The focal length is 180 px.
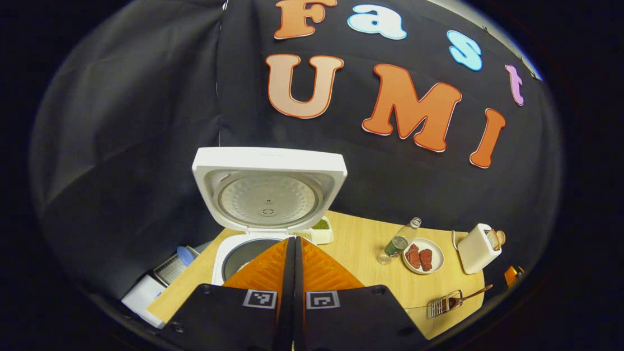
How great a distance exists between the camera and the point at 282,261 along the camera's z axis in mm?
102

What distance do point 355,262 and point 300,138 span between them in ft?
1.936

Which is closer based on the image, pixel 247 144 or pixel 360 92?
pixel 360 92

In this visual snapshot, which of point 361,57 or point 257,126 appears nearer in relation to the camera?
point 361,57

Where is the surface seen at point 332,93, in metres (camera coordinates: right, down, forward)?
(0.083, -0.351, 0.615)

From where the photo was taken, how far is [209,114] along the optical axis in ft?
2.464

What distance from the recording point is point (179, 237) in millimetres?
777

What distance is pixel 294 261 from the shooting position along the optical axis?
0.101 m

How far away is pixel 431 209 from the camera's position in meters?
0.692

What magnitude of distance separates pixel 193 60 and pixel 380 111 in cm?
84.3

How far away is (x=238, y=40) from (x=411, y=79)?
0.811 meters

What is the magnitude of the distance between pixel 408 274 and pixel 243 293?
24.94 inches

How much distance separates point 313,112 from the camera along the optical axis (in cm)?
67.6

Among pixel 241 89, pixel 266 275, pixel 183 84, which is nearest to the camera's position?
pixel 266 275

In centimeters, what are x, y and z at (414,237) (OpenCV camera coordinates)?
(30.2, 20.5, 43.4)

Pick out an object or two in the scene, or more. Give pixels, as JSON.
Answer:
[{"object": "rice cooker", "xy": [268, 211]}]

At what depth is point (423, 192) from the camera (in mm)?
672

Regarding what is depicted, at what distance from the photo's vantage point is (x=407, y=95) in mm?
524
